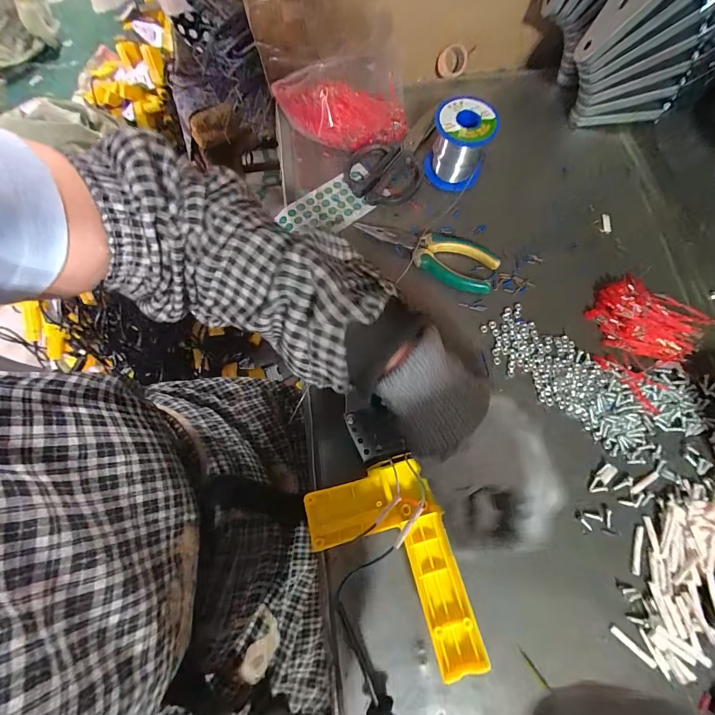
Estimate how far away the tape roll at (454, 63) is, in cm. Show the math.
Edge pixels: (452, 44), (452, 78)
True span ≈ 4.3 cm
Apparent span = 78 − 44 = 34 px
Focal length ≈ 350 px
Depth = focal length × true span ÷ apparent span = 350 × 4.3 ÷ 34 = 44.3 cm
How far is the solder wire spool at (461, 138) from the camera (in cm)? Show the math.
Edge pixels: (471, 96), (451, 192)
True span ≈ 10.6 cm
Apparent span = √((471 − 451)² + (192 − 96)²) = 98 px
Depth = focal length × true span ÷ apparent span = 350 × 10.6 ÷ 98 = 37.9 cm
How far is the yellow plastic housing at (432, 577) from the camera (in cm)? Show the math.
Edge pixels: (375, 465), (448, 685)
True span ≈ 17.7 cm
Apparent span = √((448 − 375)² + (685 − 465)²) = 232 px
Depth = focal length × true span ÷ apparent span = 350 × 17.7 ÷ 232 = 26.7 cm
